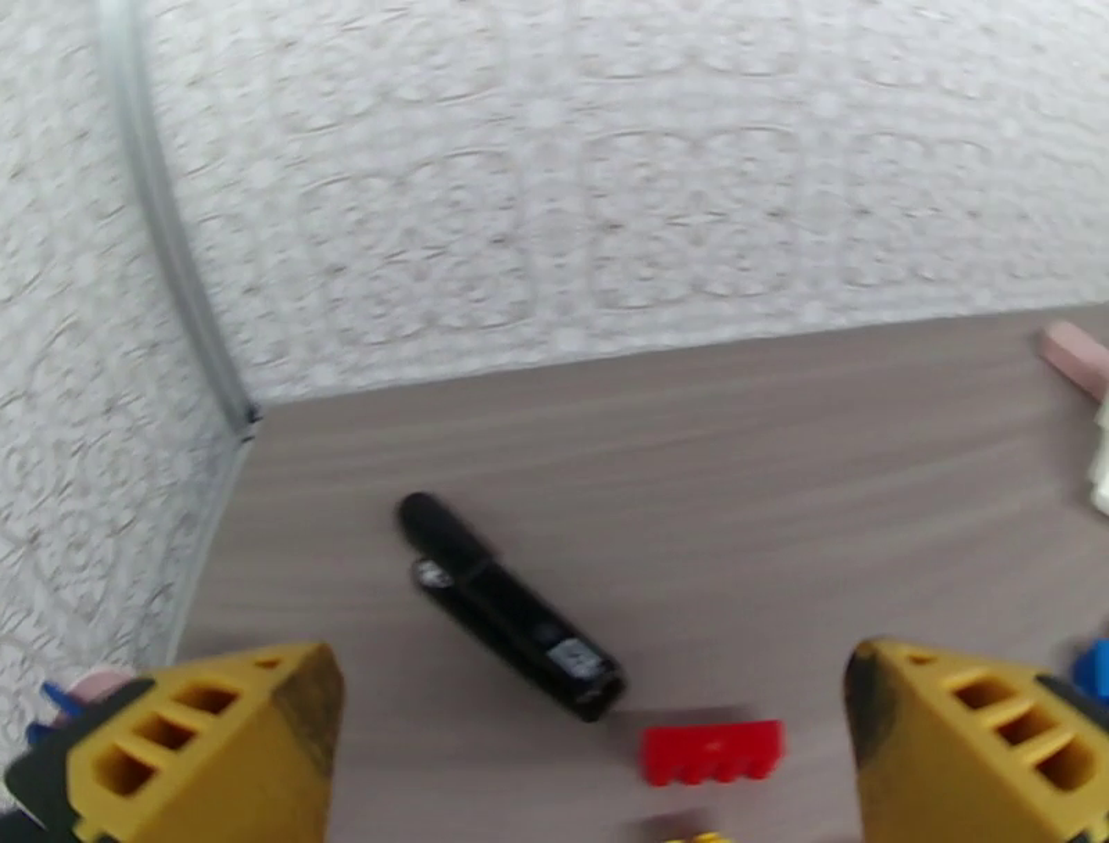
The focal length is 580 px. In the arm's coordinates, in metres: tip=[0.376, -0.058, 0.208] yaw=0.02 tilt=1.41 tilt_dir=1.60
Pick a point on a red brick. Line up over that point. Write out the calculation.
Red brick: pixel (710, 749)
Where the gripper would land: below the image
Offset right in the image ≈ 0.044 m
Offset up in the image ≈ 0.039 m
Image right, in the arm's axes = (cos(yaw), sin(yaw)) = (cos(0.02), sin(0.02)) = (1.000, 0.020)
Image up, in the arm's axes = (-sin(yaw), cos(yaw)) = (-0.020, 1.000)
Move = offset right × image right + offset up × image up = 0.044 × (1.000, 0.020) + 0.039 × (-0.020, 1.000) = (0.043, 0.040) m
Target = tip + move = (0.376, -0.058) + (0.043, 0.040) = (0.419, -0.018) m
Length of the move = √(0.043² + 0.040²) = 0.059 m
Lined up to begin with (within 0.02 m)? 0.059 ≥ 0.02, so no
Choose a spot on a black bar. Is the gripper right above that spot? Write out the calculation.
Black bar: pixel (506, 627)
Where the gripper would land: below the image
Offset right in the image ≈ -0.049 m
Offset up in the image ≈ 0.105 m
Image right, in the arm's axes = (cos(yaw), sin(yaw)) = (cos(0.02), sin(0.02)) = (1.000, 0.020)
Image up, in the arm's axes = (-sin(yaw), cos(yaw)) = (-0.020, 1.000)
Move = offset right × image right + offset up × image up = -0.049 × (1.000, 0.020) + 0.105 × (-0.020, 1.000) = (-0.051, 0.104) m
Target = tip + move = (0.376, -0.058) + (-0.051, 0.104) = (0.325, 0.046) m
Length of the move = √((-0.051)² + 0.104²) = 0.116 m
Lined up (within 0.02 m)? 0.116 ≥ 0.02, so no
